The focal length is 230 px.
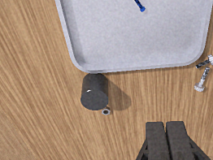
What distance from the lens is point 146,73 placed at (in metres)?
0.420

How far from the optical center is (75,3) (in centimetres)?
34.8

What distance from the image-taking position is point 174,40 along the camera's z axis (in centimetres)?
37.7

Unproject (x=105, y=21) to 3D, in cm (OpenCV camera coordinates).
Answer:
(0.1, -8.6, 36.2)

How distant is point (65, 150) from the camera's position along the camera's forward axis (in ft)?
1.803

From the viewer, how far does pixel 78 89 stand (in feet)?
1.448

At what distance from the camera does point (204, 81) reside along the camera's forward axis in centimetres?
43.0

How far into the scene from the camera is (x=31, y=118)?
486 mm

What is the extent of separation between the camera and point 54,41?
1.265 feet

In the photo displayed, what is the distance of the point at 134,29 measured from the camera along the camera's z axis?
368 millimetres
